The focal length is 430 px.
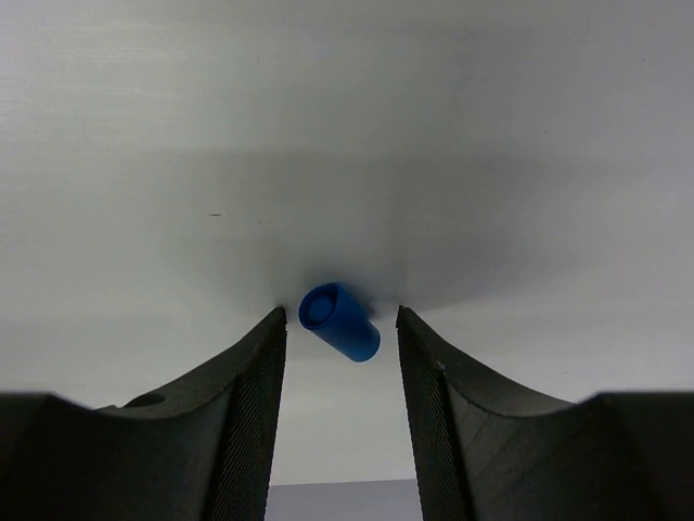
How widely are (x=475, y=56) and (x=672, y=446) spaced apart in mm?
72

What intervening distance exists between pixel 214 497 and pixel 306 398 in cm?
15.2

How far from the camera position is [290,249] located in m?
0.12

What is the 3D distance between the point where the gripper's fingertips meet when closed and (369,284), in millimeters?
19

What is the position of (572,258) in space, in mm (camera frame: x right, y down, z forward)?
(72, -1, 133)

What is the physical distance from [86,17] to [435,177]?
3.02 inches

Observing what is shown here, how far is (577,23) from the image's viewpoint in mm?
76

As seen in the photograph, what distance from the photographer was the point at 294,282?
0.14 meters

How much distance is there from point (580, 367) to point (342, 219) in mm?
159

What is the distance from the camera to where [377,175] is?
10.2cm

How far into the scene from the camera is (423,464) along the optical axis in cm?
10.4

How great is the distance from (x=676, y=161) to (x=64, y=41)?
13.5cm

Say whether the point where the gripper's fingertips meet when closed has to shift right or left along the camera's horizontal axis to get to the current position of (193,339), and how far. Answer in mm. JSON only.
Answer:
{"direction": "left", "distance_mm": 56}

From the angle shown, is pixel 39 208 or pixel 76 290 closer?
pixel 39 208

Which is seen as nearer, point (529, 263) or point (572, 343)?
point (529, 263)

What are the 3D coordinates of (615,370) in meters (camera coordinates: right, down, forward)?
(0.136, 0.055, 0.211)

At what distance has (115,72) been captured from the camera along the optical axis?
79 millimetres

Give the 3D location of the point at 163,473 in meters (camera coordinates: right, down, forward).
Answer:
(-0.024, 0.028, 0.056)

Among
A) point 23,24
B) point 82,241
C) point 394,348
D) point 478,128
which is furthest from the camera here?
point 394,348

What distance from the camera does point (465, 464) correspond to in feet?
0.22

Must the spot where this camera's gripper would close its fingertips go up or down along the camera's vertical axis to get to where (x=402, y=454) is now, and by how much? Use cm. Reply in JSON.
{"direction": "down", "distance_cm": 12.7}

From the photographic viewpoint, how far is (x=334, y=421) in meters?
0.25

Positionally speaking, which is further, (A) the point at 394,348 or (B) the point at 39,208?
(A) the point at 394,348

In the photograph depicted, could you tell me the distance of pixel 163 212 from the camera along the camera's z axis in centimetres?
10.8

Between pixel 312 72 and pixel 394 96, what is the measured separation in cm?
1.7

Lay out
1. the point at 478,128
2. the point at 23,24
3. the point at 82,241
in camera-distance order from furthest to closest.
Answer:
the point at 82,241, the point at 478,128, the point at 23,24

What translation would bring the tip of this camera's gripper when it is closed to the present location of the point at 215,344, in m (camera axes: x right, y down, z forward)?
(-0.049, 0.012, 0.018)
